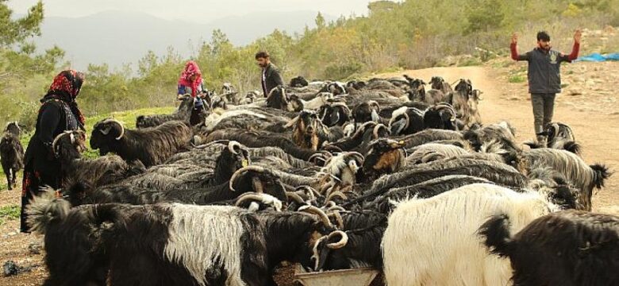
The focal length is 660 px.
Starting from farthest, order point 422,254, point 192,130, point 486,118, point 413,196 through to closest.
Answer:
point 486,118 > point 192,130 > point 413,196 > point 422,254

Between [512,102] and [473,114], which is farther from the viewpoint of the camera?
[512,102]

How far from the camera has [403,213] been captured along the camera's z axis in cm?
439

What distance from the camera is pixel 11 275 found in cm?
640

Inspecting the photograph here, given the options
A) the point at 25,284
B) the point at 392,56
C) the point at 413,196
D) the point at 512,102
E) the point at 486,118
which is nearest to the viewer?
the point at 413,196

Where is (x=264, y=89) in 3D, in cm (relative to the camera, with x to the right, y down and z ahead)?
(-89, -106, 1312)

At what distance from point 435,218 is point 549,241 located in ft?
3.84

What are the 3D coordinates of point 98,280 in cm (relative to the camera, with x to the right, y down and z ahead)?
(-138, 90, 434)

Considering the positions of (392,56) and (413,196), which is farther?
(392,56)

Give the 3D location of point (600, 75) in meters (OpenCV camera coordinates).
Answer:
(8.53, -1.99, 19.44)

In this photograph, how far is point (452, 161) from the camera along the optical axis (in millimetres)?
6250

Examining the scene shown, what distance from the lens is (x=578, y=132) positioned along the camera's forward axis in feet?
41.8

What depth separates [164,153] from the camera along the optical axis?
29.3ft

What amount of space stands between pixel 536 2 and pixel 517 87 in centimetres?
2360

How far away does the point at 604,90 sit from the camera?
17406mm

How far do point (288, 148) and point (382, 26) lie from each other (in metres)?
34.7

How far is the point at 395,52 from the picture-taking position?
36.2m

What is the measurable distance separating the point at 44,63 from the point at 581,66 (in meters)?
17.9

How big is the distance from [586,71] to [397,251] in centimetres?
1821

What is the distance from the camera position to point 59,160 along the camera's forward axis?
6.81 meters

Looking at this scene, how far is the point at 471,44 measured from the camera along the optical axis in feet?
118

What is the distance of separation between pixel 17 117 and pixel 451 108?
61.2 ft

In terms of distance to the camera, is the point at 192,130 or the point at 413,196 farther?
the point at 192,130
